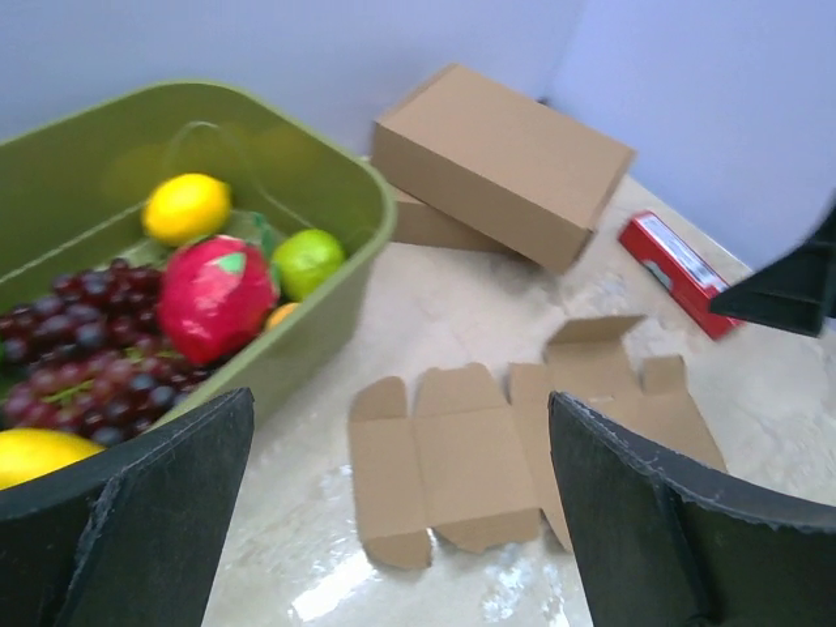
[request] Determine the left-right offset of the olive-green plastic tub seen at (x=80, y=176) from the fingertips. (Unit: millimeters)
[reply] Left 292 millimeters.
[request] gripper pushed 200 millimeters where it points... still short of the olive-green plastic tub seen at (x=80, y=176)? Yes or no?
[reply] Yes.
